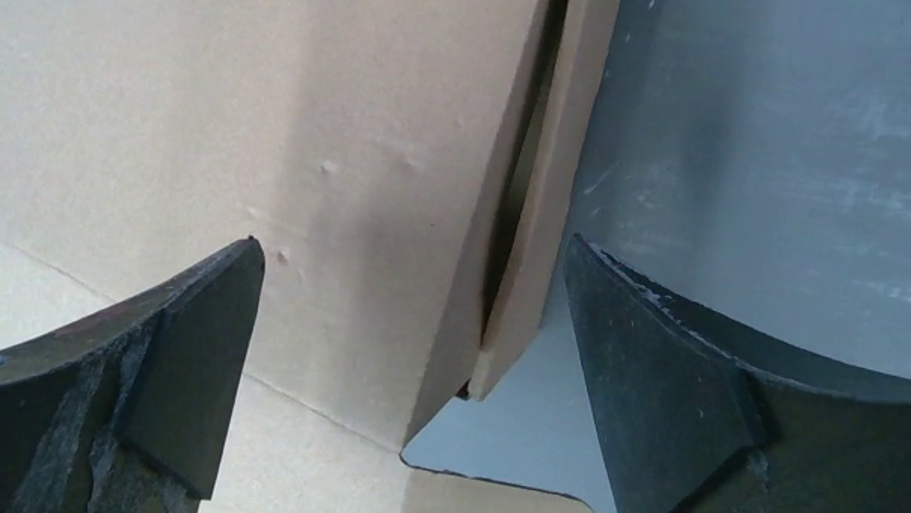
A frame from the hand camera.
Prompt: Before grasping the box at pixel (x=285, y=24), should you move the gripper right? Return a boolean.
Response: false

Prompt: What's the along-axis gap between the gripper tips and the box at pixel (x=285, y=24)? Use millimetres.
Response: Around 68 mm to go.

